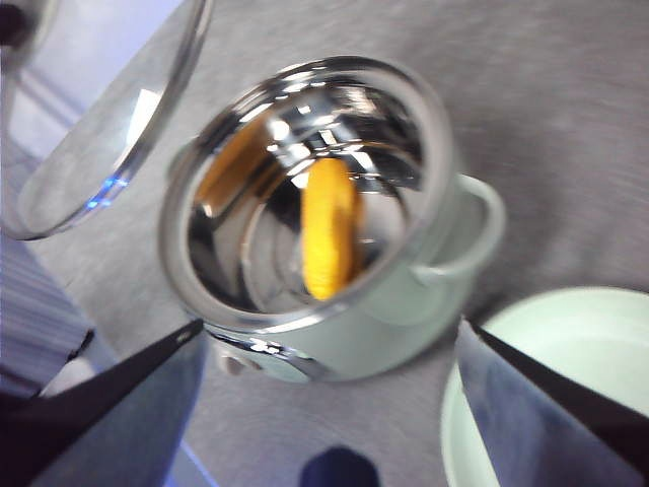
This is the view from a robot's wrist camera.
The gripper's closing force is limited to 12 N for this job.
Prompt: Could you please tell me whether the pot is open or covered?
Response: It is open.

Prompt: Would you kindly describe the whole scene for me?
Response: A pale pot with a shiny metal interior sits on a grey surface, with a long yellow item inside it. A clear lid is held up at the upper left, and a pale green dish is at the lower right. Dark gripper fingers reach in from the bottom corners.

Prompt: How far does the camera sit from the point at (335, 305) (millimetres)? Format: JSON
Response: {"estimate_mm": 274}

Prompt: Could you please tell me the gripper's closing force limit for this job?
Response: The closing force limit is 12 N.

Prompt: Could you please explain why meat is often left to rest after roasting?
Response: Resting lets the juices settle back through the meat, so less is lost when it is carved.

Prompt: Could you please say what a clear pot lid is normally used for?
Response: It is used to cover a pot and keep in heat and steam while letting you see the food.

